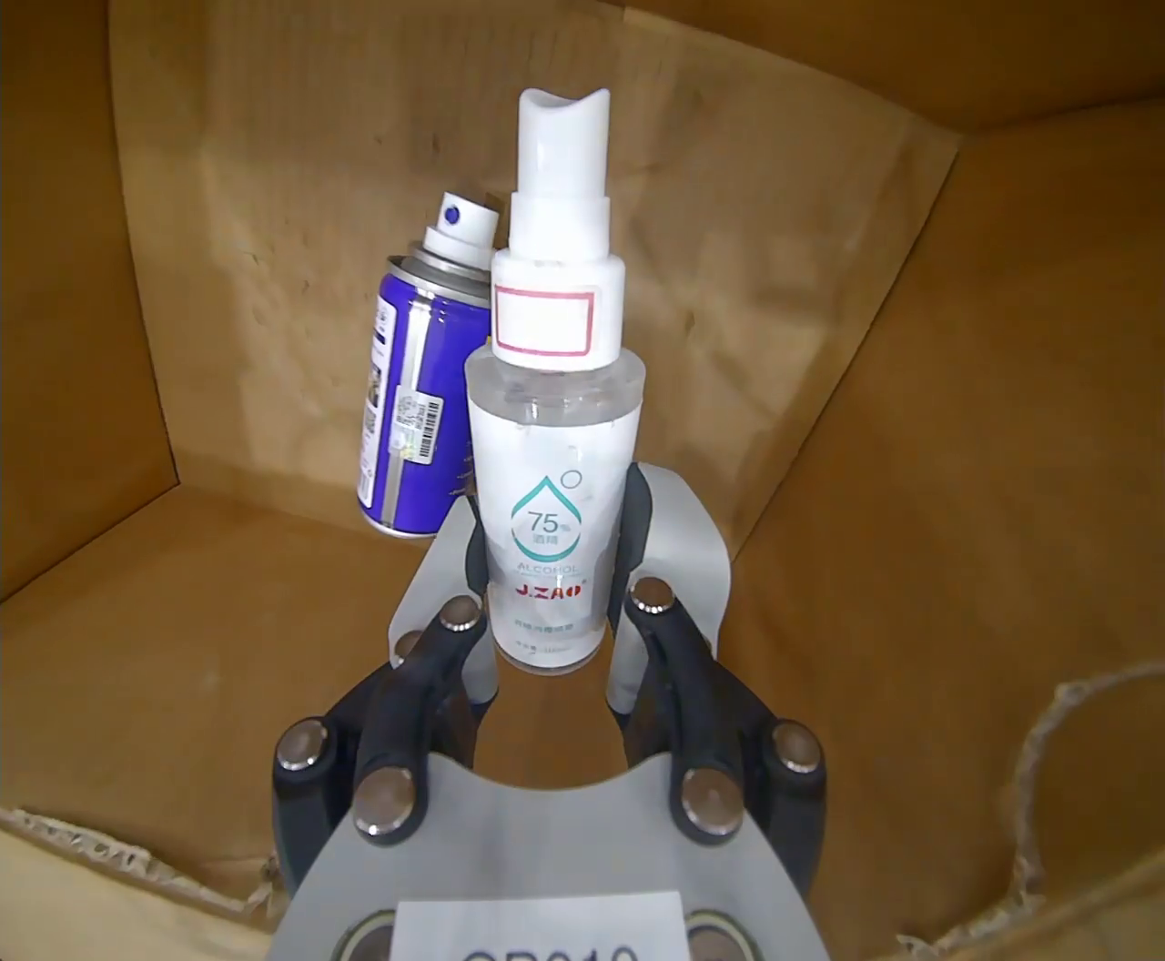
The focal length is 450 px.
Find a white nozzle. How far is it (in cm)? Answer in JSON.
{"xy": [462, 235], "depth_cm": 13.5}
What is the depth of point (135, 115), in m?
0.142
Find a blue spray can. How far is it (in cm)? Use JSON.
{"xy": [434, 291], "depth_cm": 13.3}
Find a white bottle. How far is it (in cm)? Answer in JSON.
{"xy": [556, 389], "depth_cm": 8.5}
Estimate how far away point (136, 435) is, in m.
0.196
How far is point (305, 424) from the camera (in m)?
0.202
